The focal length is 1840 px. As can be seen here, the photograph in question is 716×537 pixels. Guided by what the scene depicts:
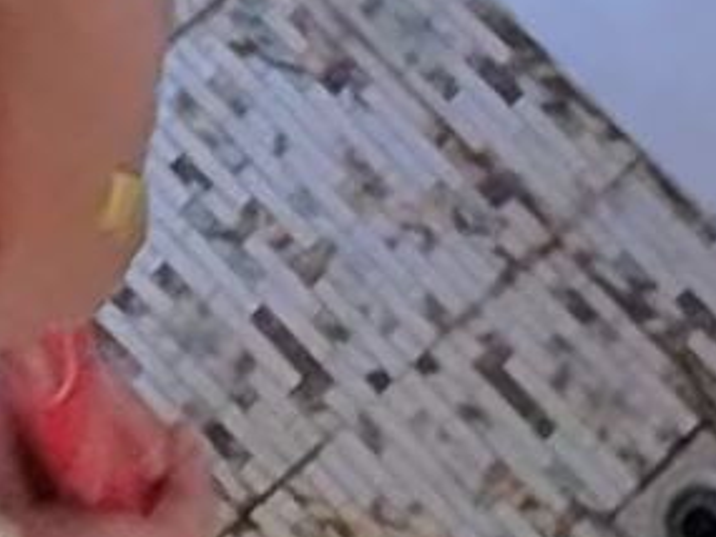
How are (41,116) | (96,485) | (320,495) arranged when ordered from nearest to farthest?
1. (41,116)
2. (96,485)
3. (320,495)

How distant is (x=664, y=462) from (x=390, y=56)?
35.5 centimetres

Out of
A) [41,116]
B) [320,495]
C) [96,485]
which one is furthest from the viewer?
[320,495]

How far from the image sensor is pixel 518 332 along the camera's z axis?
1.303m

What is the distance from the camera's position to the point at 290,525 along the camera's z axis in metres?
1.267

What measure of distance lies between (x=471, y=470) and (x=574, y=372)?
0.102 metres

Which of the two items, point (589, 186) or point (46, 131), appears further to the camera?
point (589, 186)

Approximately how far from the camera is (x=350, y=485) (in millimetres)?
1276

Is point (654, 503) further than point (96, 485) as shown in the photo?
Yes

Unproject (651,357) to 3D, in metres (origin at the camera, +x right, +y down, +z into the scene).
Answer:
(0.210, 0.064, 1.302)

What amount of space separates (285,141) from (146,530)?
86.5 cm

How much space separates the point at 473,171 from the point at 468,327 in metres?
0.115

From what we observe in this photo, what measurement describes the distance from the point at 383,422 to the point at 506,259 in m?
0.147

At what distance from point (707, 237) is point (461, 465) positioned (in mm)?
243

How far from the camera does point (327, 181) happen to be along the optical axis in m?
1.331

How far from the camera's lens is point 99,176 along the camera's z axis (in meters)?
0.300

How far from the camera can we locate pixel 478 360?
1.300m

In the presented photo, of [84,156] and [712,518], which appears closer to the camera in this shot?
[84,156]

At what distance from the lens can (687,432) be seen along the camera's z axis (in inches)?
50.87

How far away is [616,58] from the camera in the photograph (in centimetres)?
124.8

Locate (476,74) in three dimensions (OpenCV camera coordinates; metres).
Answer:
(0.087, -0.143, 1.344)

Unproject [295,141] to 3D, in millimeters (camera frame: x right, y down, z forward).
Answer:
(-45, -92, 1337)

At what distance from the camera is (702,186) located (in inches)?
50.33
